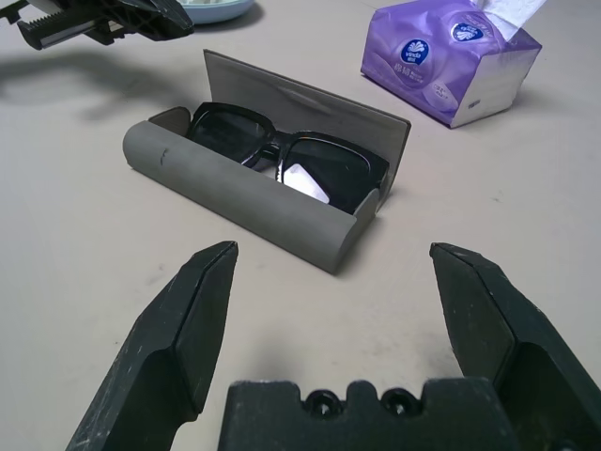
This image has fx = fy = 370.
### quick q: the point at (401,219) farther from cam than the point at (266,30)?
no

### Is the point at (25,409) or the point at (408,116) the nearer one?
point at (25,409)

### What's the depth to the point at (230,116)? Answer in m.
0.25

### In this picture, how far from the camera is the point at (310,56)? Answer in m.
0.40

### Give an estimate of the distance between the point at (401,219) and the point at (408,116). Answer in m.
0.14

### Calculate the distance from the point at (266,30) to the point at (437,126). Answer in m.
0.25

### Report the depth value at the point at (437,126). Answer in m.
0.32

### The point at (230,116) to the point at (25,409), how far? Answer in m.
0.19

